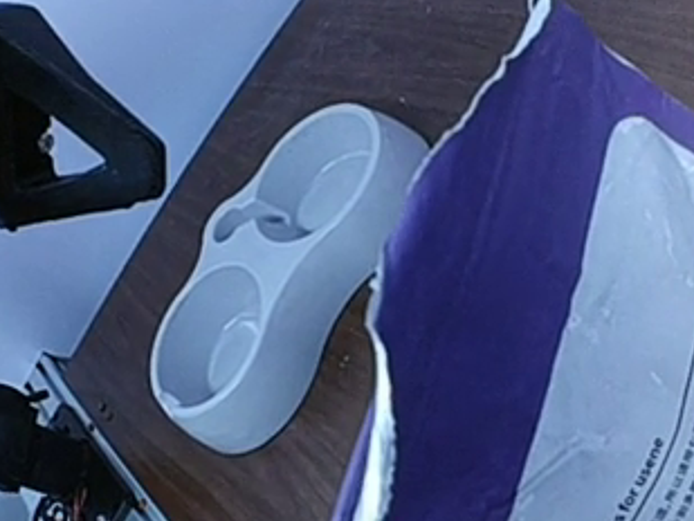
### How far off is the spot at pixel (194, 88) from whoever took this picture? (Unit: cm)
88.6 cm.

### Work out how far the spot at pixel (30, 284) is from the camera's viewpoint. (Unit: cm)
83.1 cm.

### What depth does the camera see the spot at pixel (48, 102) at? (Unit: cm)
18.9 cm.

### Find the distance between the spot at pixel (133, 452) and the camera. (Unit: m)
0.673 m.

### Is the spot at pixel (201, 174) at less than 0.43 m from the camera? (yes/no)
No.

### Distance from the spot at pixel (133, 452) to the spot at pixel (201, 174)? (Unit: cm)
31.5 cm.

